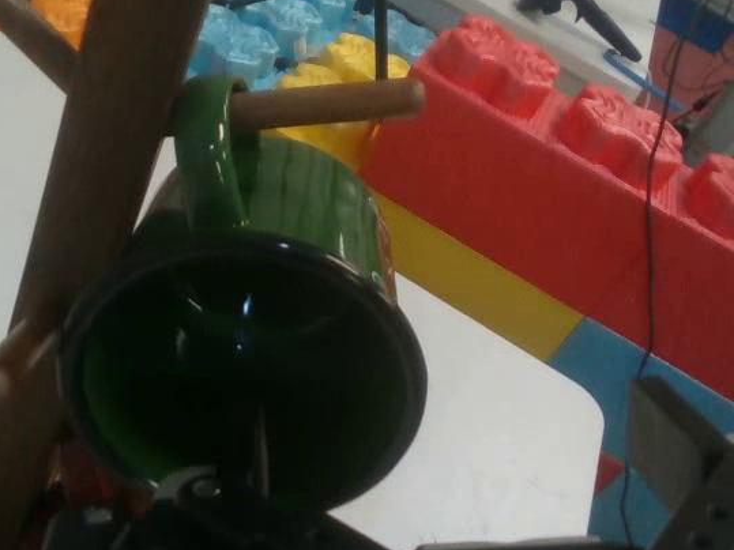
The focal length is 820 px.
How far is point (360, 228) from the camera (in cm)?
21.6
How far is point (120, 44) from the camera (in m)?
0.182
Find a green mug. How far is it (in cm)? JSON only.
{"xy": [248, 294], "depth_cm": 24.9}
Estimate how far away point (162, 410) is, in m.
0.239
